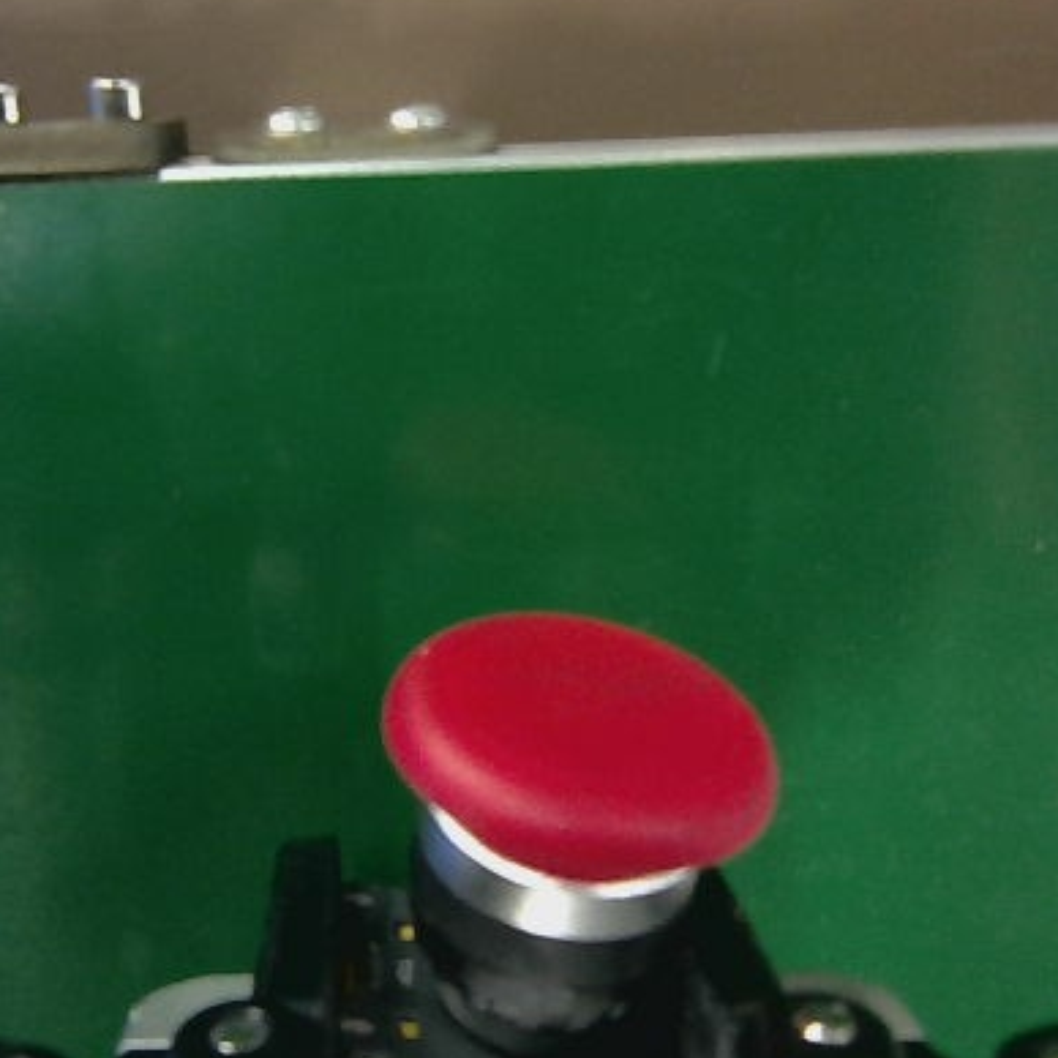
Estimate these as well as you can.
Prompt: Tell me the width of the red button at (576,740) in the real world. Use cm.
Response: 4.1cm

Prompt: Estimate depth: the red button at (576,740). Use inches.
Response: 5.0in

